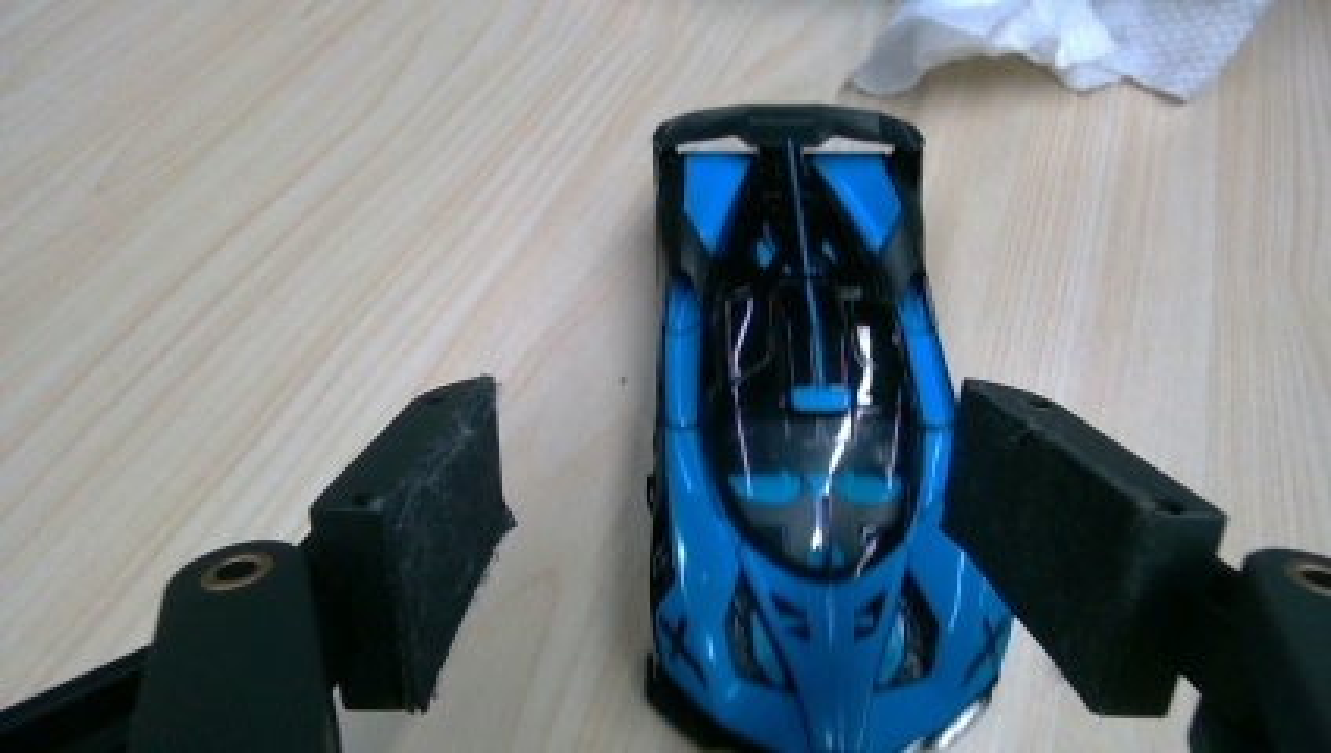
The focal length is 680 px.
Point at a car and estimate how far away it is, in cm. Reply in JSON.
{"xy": [833, 619], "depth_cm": 12.3}
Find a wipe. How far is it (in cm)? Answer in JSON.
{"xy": [1156, 42], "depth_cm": 22.9}
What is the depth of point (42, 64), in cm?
23.9
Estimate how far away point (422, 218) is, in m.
0.20
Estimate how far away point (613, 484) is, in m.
0.16
